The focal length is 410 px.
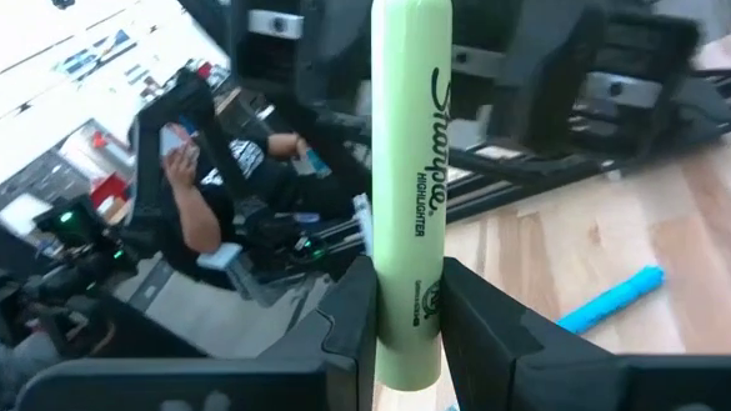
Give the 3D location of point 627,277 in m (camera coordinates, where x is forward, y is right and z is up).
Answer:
(0.373, 0.244, -0.067)

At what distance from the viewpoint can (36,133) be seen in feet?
11.23

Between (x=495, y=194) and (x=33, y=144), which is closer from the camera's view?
(x=495, y=194)

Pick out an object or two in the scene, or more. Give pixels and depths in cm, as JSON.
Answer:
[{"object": "light green highlighter", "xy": [409, 174], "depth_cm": 8.8}]

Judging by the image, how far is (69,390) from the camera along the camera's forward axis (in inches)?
1.43

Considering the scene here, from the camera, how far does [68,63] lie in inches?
143.87

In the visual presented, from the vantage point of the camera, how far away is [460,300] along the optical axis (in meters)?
0.08

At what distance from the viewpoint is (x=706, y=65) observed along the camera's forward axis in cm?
47.0

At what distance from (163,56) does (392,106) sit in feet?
16.02

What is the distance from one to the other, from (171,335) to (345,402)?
2134 millimetres

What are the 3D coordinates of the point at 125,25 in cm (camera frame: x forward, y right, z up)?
(400.2, -239.8, 179.9)

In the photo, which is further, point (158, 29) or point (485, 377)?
point (158, 29)

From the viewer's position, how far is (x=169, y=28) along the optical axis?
425.7cm

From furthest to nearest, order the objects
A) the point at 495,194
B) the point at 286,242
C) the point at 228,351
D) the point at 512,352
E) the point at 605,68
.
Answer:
the point at 228,351 → the point at 286,242 → the point at 495,194 → the point at 605,68 → the point at 512,352

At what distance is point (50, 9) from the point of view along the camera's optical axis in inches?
143.18

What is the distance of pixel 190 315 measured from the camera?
2862 millimetres

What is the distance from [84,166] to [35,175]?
0.34 m
